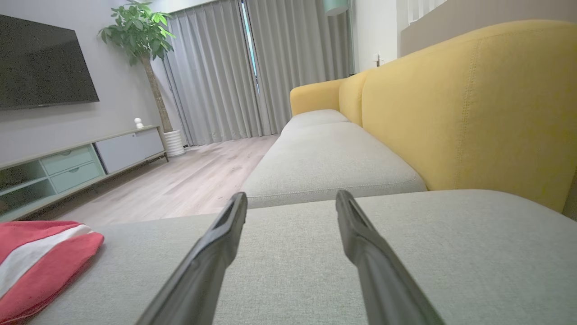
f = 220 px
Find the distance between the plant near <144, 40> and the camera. About 268 cm from the camera.
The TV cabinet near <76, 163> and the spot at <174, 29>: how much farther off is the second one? 149 cm more distance.
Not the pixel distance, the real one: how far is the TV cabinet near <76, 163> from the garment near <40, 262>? They're about 209 cm apart.
